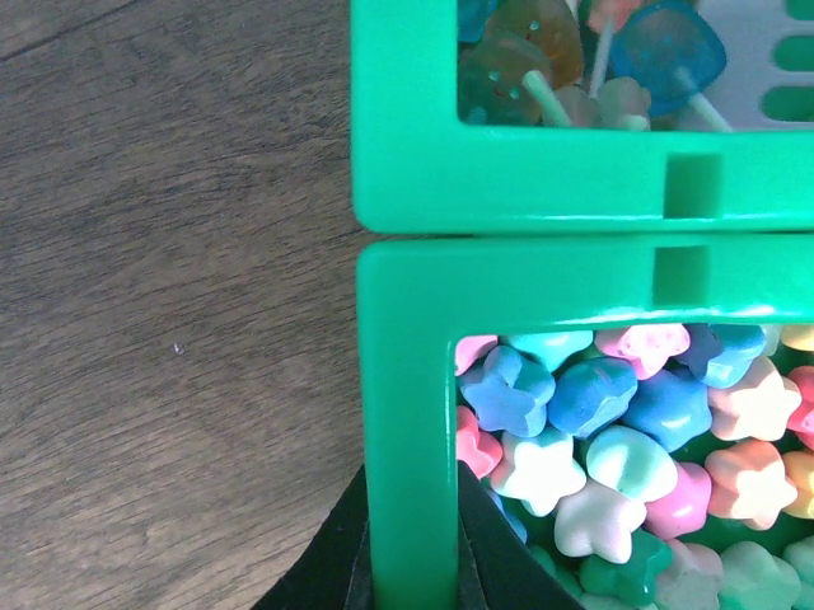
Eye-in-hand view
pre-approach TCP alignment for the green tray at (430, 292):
Right by 0.1 cm / up by 5.1 cm.
